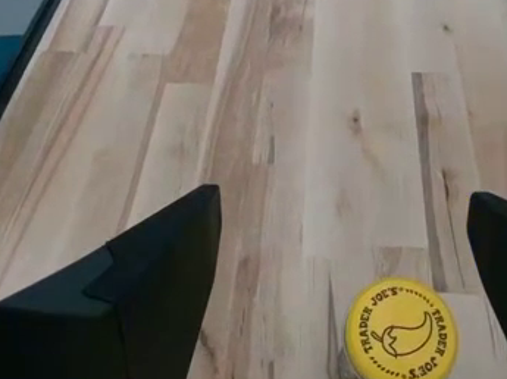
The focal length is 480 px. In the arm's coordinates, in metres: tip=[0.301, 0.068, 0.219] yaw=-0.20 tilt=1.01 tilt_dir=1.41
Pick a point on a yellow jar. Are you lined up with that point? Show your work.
Yellow jar: at (400, 334)
Going straight down, the gripper lands at: (345, 341)
Offset right in the picture: about 0.024 m
Offset up in the picture: about 0.002 m
Picture right, in the arm's axes = (cos(yaw), sin(yaw)) = (cos(-0.20), sin(-0.20)) = (0.980, -0.199)
Picture up, in the arm's axes = (-sin(yaw), cos(yaw)) = (0.199, 0.980)
Move = offset right * picture right + offset up * picture up = 0.024 * (0.980, -0.199) + 0.002 * (0.199, 0.980) = (0.024, -0.003) m
Target = tip + move = (0.301, 0.068) + (0.024, -0.003) = (0.325, 0.065) m
Distance to move = sqrt(0.024^2 + (-0.003)^2) = 0.024 m
Lined up (within 0.02 m)? 0.024 >= 0.02, so no
